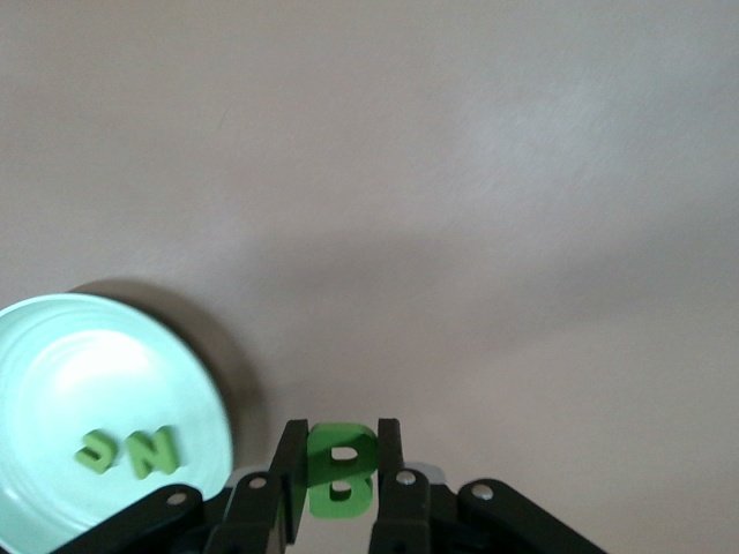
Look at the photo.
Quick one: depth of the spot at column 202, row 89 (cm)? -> I'd say 27.3 centimetres.
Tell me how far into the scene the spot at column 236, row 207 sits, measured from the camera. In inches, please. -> Somewhere near 11.1 inches.
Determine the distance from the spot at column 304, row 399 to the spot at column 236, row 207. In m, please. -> They're about 0.132 metres apart.
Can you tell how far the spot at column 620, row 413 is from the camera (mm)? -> Looks like 276 millimetres.
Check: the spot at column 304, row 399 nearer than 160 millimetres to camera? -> No.
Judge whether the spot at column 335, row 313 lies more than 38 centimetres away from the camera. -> No.
